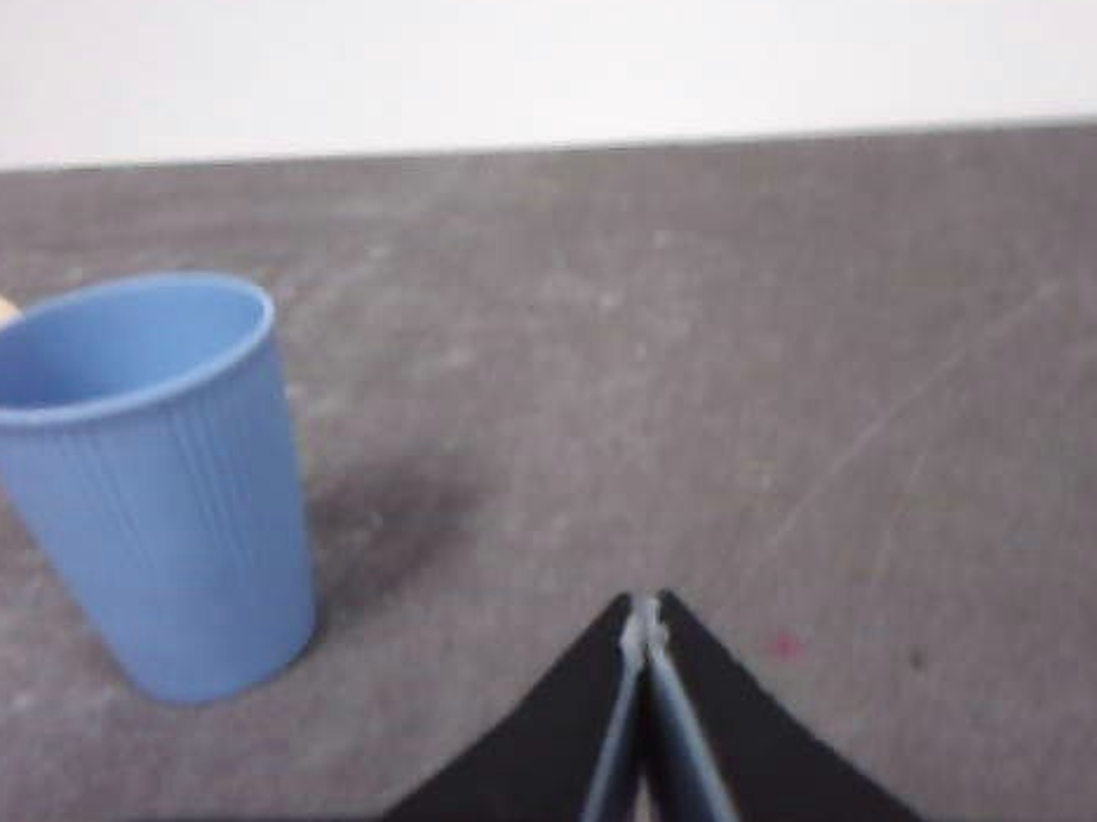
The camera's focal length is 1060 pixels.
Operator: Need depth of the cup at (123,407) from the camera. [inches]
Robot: 9.6 inches
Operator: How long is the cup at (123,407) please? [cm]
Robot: 12.1 centimeters
